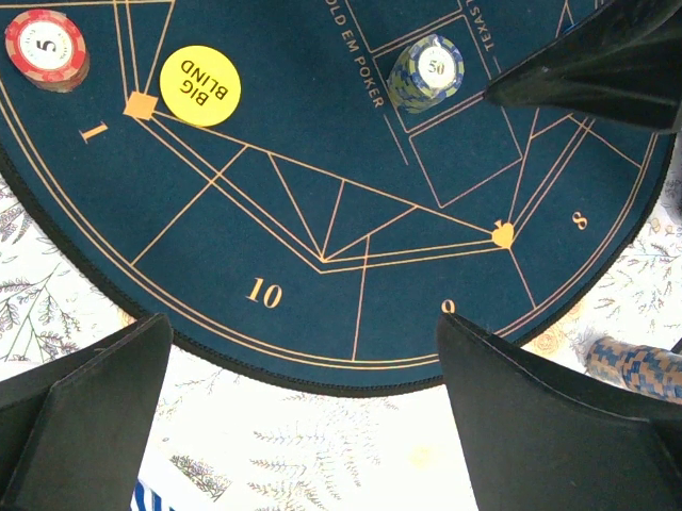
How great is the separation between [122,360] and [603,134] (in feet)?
1.440

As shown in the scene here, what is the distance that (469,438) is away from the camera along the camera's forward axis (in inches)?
4.80

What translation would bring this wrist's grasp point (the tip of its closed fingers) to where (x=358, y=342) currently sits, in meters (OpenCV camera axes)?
(0.024, 0.044, 0.191)

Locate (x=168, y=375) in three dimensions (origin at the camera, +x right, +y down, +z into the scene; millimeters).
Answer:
(-115, 80, 298)

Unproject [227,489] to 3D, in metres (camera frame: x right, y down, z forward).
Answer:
(-0.080, 0.165, 0.314)

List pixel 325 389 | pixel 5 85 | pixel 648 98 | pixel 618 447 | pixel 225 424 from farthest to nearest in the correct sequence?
pixel 325 389 > pixel 225 424 > pixel 5 85 > pixel 648 98 > pixel 618 447

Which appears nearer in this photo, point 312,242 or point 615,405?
point 615,405

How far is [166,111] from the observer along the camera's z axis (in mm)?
287

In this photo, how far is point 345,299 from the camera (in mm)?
335

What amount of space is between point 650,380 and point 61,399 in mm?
423

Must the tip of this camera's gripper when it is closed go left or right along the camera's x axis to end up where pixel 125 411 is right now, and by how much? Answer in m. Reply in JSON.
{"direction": "left", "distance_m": 0.041}

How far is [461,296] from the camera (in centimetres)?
37.0

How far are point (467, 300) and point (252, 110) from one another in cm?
21.9

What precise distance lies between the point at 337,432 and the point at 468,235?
183mm

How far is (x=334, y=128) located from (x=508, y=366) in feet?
0.848

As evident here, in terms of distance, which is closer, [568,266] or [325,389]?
[325,389]

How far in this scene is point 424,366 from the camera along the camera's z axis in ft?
1.183

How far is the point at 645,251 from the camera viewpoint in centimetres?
44.5

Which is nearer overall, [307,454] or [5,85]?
[5,85]

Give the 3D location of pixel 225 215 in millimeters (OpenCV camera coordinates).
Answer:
(-78, -27, 303)

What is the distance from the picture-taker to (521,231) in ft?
1.274

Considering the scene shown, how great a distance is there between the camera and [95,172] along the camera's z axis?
27.3cm

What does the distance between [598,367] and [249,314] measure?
314 millimetres

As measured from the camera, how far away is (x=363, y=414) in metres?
0.349

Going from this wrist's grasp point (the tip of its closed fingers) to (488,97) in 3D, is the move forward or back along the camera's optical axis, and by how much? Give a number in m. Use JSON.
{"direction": "forward", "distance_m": 0.071}

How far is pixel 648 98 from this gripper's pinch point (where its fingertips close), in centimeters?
15.8

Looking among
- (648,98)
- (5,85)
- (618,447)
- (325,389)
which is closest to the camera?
(618,447)
